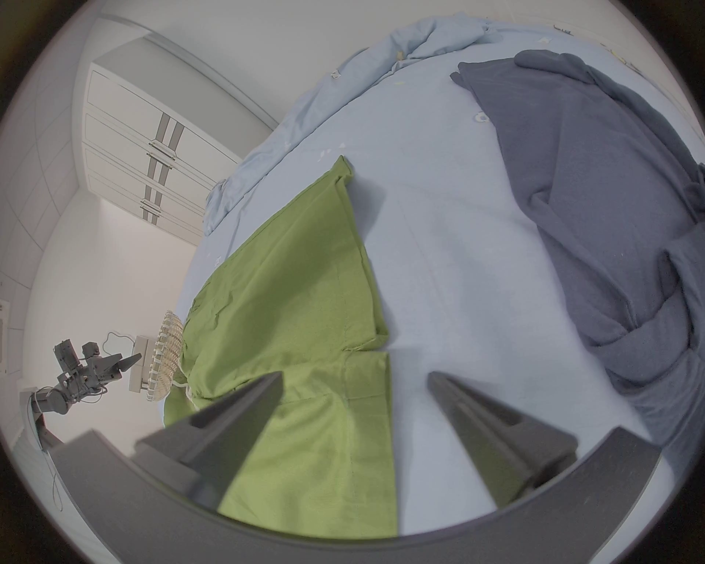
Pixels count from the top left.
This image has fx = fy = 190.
1. Depth check: is the point at column 232, row 134 in front of the point at column 274, row 210 from the camera's point of view? (Y/N)
N
2. What distance is the point at column 187, row 354 from the camera at?
approximately 0.293 m
3. From where the camera stands, is the point at column 320, row 426 or the point at column 301, row 149 closer?
the point at column 320, row 426
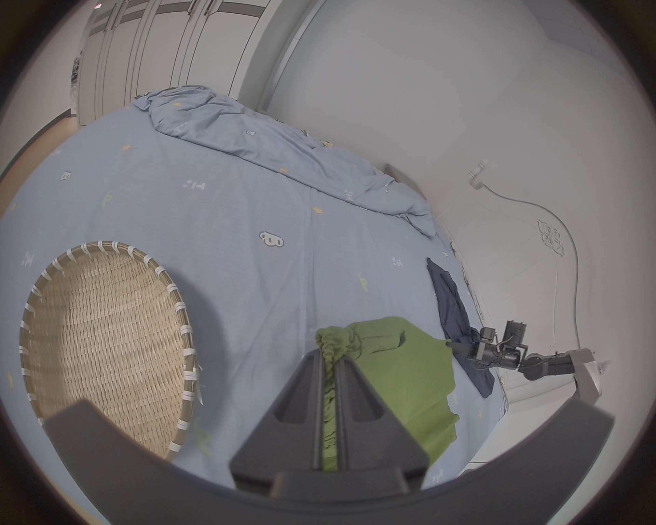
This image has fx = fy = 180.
4. Depth check: is the point at column 170, row 269 in front of the point at column 453, row 294 from the camera's point of view? (Y/N)
Y
5. What distance is the point at column 466, row 169 from the camera at?
approximately 1.075 m
6. From where the camera stands, is the point at column 228, row 384 or the point at column 435, row 260 closer?
the point at column 228, row 384
